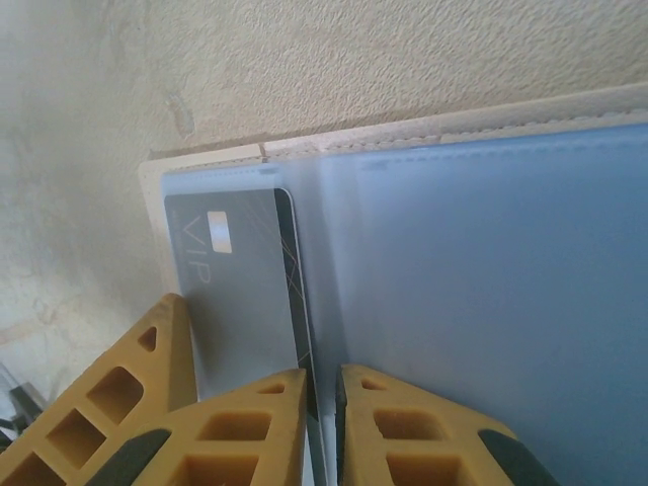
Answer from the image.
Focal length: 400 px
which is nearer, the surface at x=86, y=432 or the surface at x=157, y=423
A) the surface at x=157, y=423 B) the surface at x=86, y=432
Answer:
A) the surface at x=157, y=423
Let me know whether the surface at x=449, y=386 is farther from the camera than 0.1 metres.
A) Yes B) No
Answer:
B) No
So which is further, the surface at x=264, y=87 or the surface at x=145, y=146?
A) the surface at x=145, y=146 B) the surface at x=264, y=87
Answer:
A) the surface at x=145, y=146
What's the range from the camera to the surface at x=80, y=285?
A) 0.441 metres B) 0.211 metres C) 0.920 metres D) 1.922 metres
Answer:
B) 0.211 metres
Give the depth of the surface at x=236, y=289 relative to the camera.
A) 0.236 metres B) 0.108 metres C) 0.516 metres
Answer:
B) 0.108 metres
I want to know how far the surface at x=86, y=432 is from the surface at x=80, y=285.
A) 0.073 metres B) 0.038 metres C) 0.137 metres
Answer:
C) 0.137 metres
